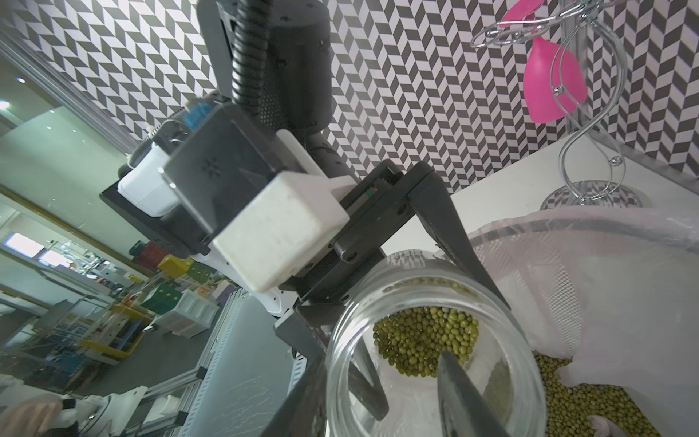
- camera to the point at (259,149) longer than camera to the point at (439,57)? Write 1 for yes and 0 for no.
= 0
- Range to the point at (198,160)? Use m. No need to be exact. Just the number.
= 0.07
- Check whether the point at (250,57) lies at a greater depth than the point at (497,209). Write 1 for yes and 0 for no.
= 0
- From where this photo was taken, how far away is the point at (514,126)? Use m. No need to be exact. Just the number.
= 0.64
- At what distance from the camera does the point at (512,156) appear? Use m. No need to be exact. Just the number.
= 0.69
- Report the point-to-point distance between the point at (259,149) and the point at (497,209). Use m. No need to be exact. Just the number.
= 0.61
